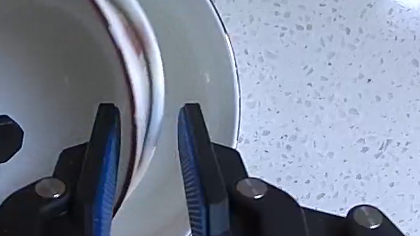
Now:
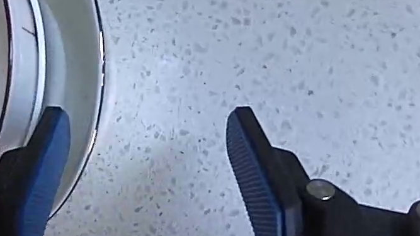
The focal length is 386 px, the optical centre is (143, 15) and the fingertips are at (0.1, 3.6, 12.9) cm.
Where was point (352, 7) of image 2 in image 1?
[391, 6]
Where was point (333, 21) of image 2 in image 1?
[378, 19]
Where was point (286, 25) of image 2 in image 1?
[341, 26]
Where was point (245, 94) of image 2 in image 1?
[317, 88]
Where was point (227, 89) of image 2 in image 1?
[299, 88]
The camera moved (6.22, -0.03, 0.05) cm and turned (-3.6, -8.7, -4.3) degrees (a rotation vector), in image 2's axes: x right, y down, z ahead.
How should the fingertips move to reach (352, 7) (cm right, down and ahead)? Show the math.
Match in image 1: (391, 6)
Lens distortion: too large to triangulate
Estimated depth ≈ 14.5 cm
Right of the camera ≈ 8.8 cm
Down from the camera ≈ -0.4 cm
Offset = (right, down, depth) - fingertips = (8.8, -0.4, 14.5) - (0.1, 3.6, 12.9) = (8.7, -4.0, 1.6) cm
Between the fingers? no
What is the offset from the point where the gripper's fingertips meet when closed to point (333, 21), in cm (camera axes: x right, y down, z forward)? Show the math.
Match in image 1: (378, 19)
Lens distortion: too large to triangulate
Estimated depth ≈ 14.7 cm
Right of the camera ≈ 7.9 cm
Down from the camera ≈ 0.2 cm
Offset = (right, down, depth) - fingertips = (7.9, 0.2, 14.7) - (0.1, 3.6, 12.9) = (7.8, -3.4, 1.8) cm
Between the fingers? no
